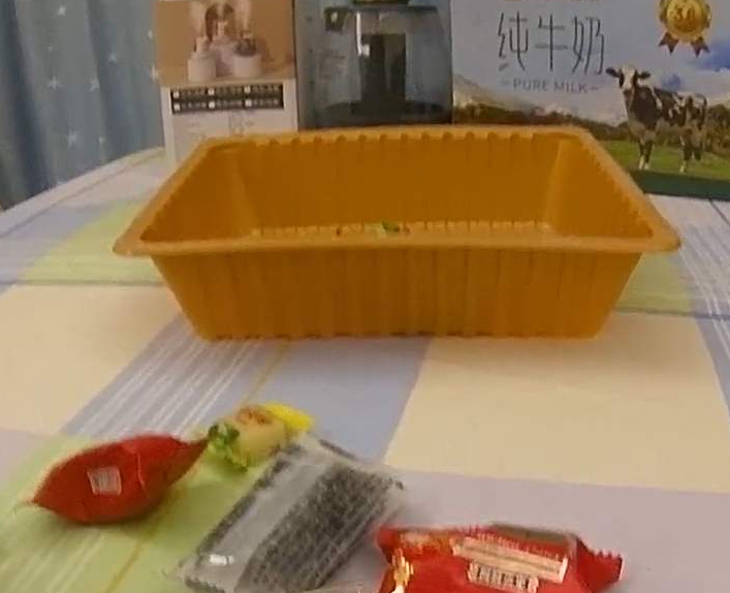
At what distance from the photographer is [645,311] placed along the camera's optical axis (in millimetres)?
420

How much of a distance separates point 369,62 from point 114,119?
31.08 inches

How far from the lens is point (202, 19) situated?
0.678 m

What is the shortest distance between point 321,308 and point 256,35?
391 mm

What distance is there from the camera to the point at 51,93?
1.319 meters

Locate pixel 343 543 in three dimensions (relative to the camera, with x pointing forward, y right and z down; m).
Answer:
(0.231, -0.007, 0.076)

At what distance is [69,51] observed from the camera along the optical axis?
128.4cm

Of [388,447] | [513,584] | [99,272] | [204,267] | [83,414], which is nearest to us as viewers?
[513,584]

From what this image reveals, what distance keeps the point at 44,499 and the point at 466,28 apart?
533mm

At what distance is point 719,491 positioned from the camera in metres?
0.270

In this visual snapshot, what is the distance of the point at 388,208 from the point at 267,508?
33.1 centimetres

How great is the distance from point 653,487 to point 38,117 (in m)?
1.349

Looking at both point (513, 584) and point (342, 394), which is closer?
point (513, 584)

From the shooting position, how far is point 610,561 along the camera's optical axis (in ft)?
0.727

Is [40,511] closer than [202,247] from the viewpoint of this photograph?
Yes

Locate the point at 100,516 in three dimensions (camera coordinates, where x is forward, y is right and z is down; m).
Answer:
(0.256, -0.094, 0.076)

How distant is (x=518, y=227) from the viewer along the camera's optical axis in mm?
529

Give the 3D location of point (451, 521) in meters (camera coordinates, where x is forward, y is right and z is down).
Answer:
(0.261, 0.031, 0.077)

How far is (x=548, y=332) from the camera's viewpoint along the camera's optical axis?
39.1 cm

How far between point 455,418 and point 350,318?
0.295ft

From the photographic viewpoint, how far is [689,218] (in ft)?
1.927

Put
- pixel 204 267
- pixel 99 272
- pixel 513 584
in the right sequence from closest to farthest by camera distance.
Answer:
pixel 513 584 → pixel 204 267 → pixel 99 272
